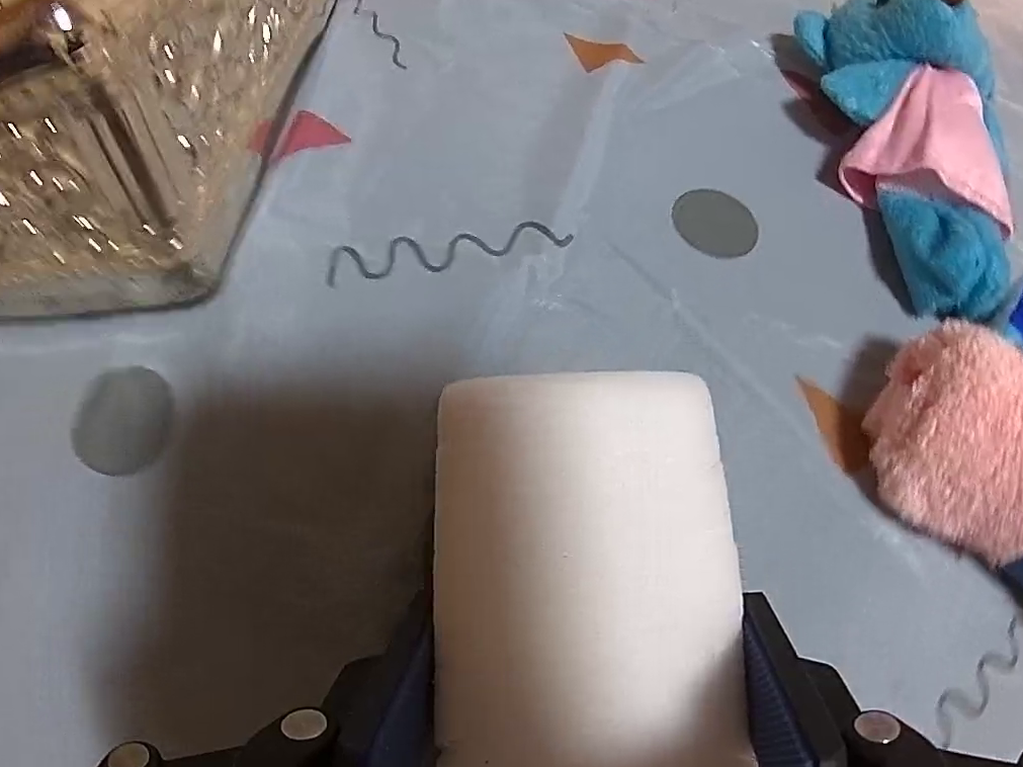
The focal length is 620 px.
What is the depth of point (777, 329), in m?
0.160
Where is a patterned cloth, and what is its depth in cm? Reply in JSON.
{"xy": [501, 67], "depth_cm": 18.7}
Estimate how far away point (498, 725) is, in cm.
9.0
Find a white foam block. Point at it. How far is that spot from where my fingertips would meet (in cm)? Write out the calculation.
Where the fingertips would meet: at (593, 609), depth ≈ 12.9 cm
White foam block: at (592, 593), depth ≈ 9.9 cm
Forward = object depth - fingertip depth = 9.9 - 12.9 = -3.0 cm
Right of the fingertips ≈ 0.0 cm
Down from the fingertips ≈ -1.1 cm
Straight-line distance = √(forward² + right² + down²) = √((-3.0)² + 0.0² + (-1.1)²) = 3.2 cm
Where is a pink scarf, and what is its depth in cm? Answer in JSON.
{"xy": [916, 138], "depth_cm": 16.4}
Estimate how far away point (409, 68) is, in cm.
18.2
